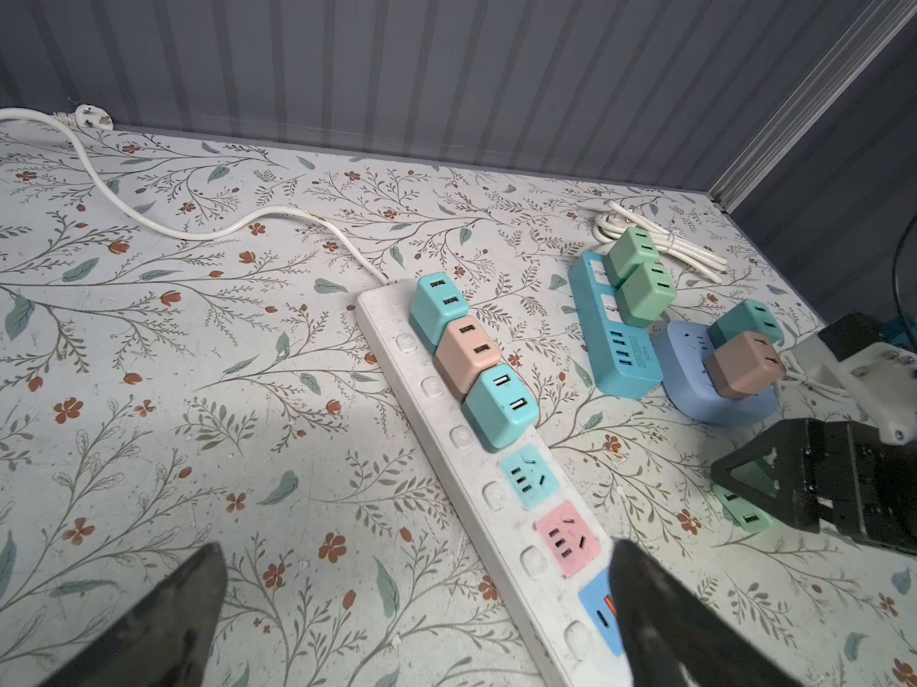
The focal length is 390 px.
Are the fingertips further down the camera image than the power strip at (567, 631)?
No.
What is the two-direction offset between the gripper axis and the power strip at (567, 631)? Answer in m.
Right by 0.09 m / down by 0.15 m.
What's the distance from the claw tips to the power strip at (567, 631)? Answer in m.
0.18 m.
